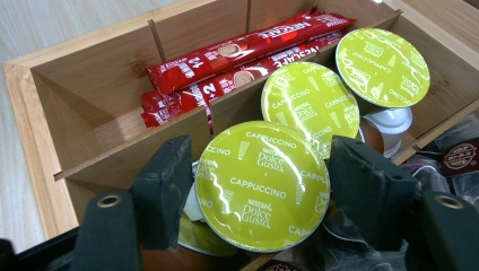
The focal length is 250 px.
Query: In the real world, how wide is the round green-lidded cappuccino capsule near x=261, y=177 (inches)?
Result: 1.8 inches
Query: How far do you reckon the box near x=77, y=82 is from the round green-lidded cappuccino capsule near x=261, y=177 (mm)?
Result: 132 millimetres
